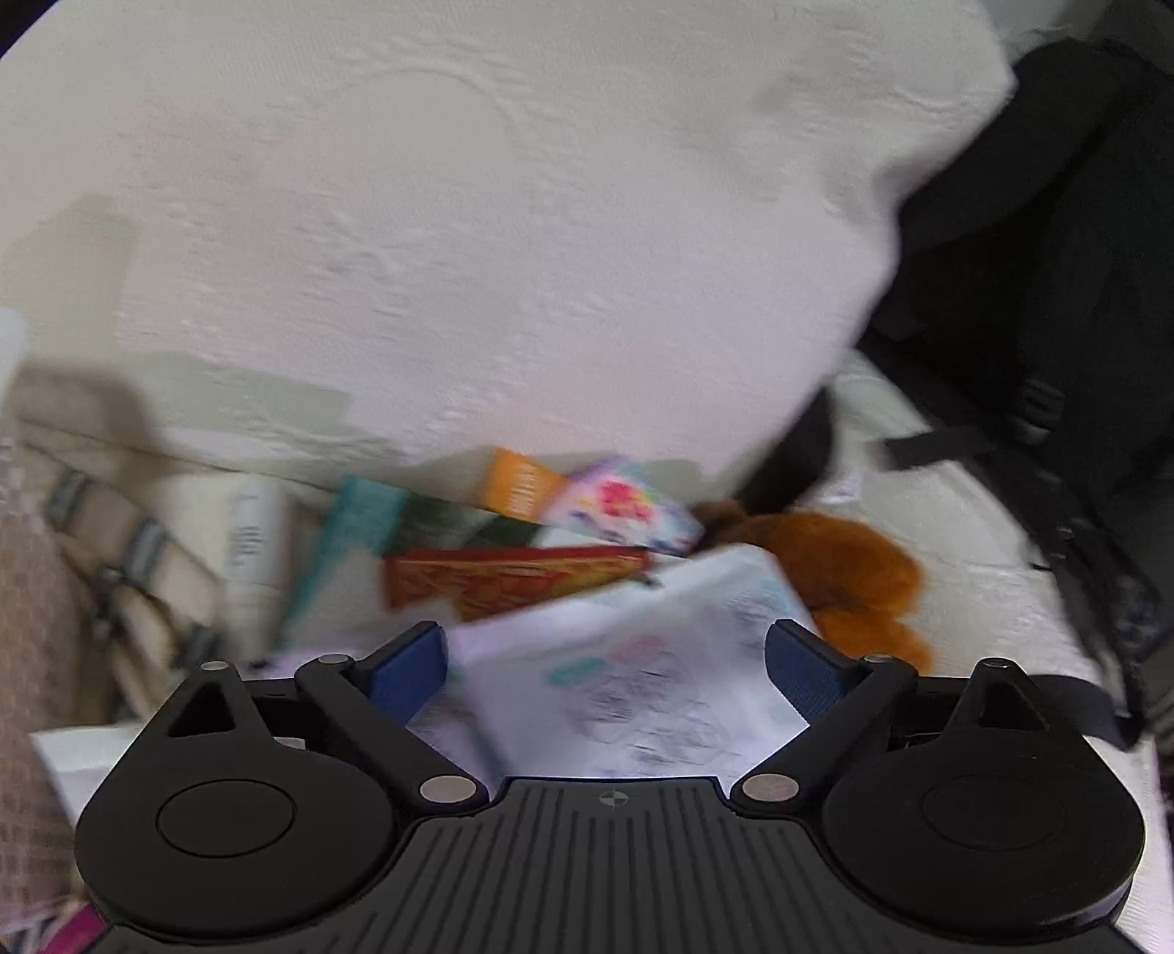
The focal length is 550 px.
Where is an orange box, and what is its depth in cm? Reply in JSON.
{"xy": [518, 485], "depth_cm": 25.5}
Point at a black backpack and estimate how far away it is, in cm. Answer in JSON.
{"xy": [1043, 257], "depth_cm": 25.3}
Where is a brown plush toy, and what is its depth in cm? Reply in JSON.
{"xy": [859, 573], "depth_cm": 22.5}
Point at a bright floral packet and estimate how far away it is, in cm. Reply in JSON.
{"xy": [624, 507], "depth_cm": 25.8}
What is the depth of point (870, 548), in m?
0.228
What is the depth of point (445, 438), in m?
0.252
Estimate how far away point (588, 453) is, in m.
0.280
